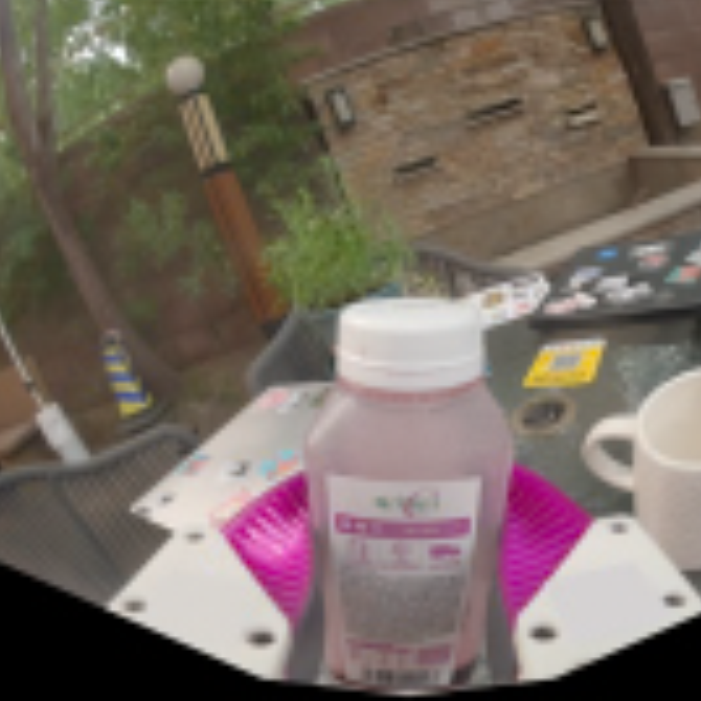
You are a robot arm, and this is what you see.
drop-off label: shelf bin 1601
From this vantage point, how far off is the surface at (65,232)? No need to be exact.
9 ft

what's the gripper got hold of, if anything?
a bottle of pink drink

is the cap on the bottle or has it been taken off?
the white cap is on the bottle.

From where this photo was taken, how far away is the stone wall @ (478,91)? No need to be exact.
10 ft

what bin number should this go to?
bin 1601

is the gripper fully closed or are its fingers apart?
fingers apart, around the bottle

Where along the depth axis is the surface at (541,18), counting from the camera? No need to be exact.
9 ft

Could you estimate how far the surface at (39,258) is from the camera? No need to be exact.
9 ft

